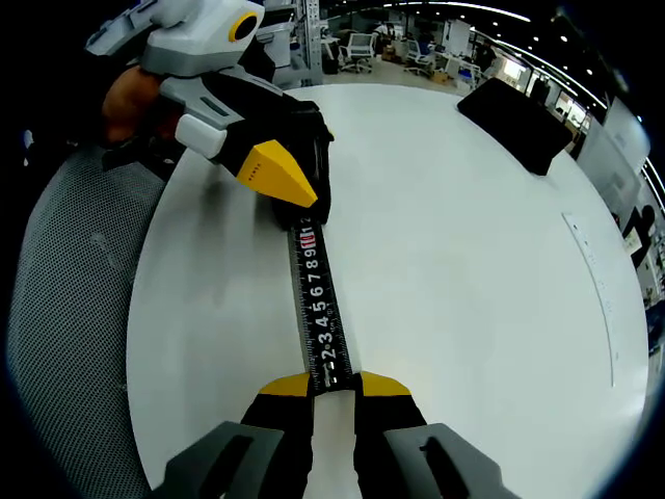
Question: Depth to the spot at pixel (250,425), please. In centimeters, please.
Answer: 5.8 cm, roughly.

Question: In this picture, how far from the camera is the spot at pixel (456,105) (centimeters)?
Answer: The depth is 34.2 cm.

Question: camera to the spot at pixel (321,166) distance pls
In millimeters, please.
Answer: Somewhere near 139 mm.

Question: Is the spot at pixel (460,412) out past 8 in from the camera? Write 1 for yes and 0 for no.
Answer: 0

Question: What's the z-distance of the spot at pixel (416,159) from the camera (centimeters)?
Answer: 22.3 cm, roughly.

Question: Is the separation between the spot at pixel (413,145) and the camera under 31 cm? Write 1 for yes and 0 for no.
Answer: 1

